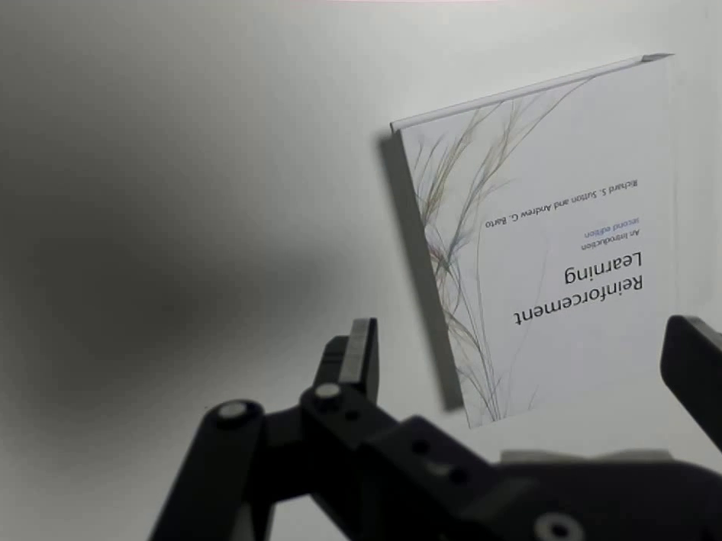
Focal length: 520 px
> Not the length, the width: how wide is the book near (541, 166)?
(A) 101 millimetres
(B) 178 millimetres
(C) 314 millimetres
B
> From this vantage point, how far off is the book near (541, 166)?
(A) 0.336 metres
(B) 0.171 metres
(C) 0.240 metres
A
